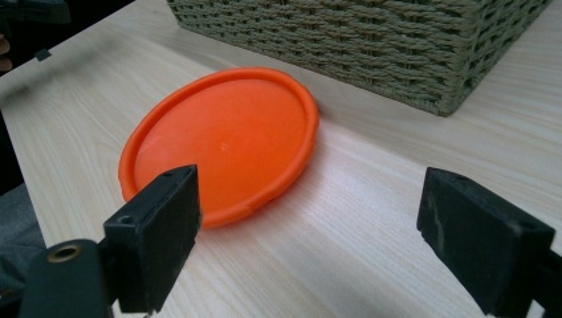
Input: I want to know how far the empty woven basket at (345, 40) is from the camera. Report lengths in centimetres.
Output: 21.0 cm
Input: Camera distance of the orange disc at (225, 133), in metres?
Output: 0.232 m
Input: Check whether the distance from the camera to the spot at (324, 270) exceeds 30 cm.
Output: no
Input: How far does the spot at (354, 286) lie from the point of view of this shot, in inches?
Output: 5.6 in
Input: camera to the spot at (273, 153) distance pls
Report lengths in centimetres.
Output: 20.7 cm
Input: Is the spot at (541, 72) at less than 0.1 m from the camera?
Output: no
